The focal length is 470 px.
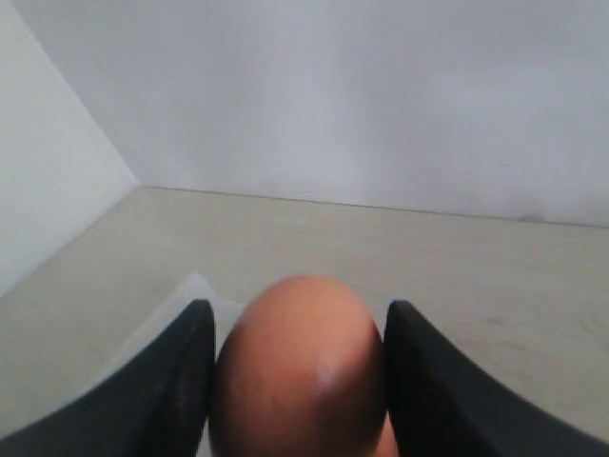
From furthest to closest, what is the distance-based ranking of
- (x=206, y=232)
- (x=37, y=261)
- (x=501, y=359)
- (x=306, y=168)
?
(x=37, y=261) > (x=206, y=232) > (x=306, y=168) > (x=501, y=359)

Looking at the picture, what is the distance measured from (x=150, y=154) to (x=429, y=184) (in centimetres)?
57.2

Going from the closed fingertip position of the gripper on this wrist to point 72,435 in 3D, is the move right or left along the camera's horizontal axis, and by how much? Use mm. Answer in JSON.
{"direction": "left", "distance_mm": 31}

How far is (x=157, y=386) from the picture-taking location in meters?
0.079

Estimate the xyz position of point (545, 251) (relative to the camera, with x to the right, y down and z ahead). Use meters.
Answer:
(0.210, 0.037, 0.409)

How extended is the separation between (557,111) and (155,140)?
2.137 feet

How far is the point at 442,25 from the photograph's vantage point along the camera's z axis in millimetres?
374

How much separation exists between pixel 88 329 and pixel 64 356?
1.73 inches

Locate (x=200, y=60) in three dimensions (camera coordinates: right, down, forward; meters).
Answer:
(-0.129, -0.187, 0.592)

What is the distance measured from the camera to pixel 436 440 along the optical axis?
0.082 meters

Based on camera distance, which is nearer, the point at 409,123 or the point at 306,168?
the point at 409,123

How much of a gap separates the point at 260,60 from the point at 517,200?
12.03 inches

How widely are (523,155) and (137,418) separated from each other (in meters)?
0.406

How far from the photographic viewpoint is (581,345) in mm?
329

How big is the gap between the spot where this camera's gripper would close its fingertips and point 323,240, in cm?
45.3

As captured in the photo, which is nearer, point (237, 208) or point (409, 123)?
point (409, 123)

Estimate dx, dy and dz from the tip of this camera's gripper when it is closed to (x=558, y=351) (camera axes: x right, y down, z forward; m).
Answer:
(0.180, 0.068, 0.213)

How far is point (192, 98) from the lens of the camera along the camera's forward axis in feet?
2.174

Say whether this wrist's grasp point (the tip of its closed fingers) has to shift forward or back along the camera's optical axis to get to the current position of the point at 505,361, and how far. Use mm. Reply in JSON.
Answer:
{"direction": "forward", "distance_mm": 224}

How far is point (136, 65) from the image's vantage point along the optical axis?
2.284ft

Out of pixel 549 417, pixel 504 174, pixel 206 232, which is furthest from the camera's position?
pixel 206 232

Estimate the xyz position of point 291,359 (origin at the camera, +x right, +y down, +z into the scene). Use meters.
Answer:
(-0.002, 0.031, 0.098)

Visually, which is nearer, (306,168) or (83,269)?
(306,168)

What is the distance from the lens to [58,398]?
548 mm

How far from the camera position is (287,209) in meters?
0.675

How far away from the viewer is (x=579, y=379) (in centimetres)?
31.0

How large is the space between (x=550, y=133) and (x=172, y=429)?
381 millimetres
